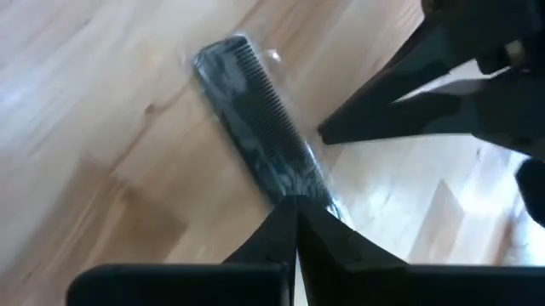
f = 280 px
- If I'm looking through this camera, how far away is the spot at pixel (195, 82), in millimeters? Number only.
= 101
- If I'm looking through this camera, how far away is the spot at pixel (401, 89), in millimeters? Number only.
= 105
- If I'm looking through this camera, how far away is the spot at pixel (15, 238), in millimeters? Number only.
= 75
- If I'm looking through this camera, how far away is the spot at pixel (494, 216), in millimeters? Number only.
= 241
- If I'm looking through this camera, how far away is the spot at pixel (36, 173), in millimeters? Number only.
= 77
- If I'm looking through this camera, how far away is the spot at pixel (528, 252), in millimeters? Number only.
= 242
